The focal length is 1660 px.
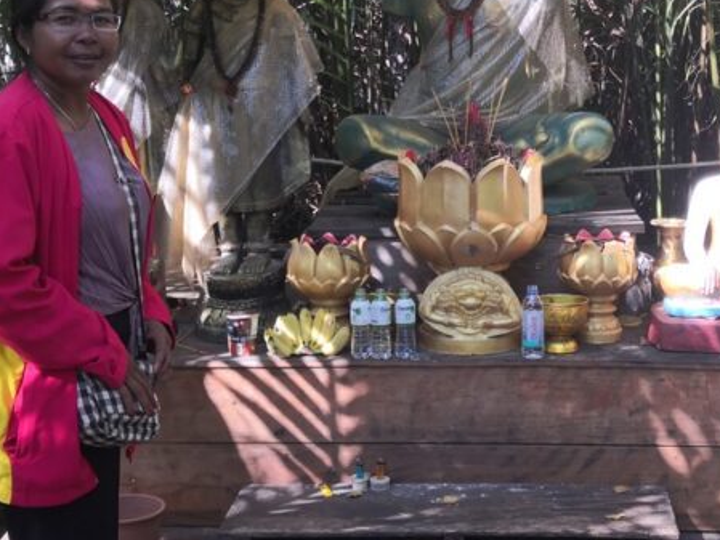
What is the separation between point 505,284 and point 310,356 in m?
0.64

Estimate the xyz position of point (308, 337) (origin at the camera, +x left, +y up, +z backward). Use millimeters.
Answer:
(155, -205, -5139)

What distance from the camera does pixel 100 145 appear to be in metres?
3.29

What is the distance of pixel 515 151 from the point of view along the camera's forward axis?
5.49m

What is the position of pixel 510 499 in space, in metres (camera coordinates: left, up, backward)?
(-0.43, -0.65, -4.76)

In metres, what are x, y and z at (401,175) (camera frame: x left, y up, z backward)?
(-0.13, 0.30, -5.31)

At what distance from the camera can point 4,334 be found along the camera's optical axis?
3051mm

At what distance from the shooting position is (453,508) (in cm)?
472

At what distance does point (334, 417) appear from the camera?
508cm

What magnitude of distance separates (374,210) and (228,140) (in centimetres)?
59

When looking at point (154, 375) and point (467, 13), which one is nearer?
point (154, 375)

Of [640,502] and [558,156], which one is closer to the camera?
[640,502]

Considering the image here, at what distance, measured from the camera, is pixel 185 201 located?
19.1 ft

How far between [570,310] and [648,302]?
52 cm

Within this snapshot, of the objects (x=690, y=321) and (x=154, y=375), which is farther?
(x=690, y=321)

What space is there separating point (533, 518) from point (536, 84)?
2030 millimetres

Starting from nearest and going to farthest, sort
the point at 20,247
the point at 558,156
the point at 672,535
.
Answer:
the point at 20,247 → the point at 672,535 → the point at 558,156

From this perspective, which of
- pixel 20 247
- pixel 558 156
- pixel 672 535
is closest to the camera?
pixel 20 247

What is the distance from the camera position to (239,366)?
5.10 m

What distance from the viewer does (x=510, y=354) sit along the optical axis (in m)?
5.04

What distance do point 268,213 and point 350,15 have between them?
1978 millimetres

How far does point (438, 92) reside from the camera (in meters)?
6.14

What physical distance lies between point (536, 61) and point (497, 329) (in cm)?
138
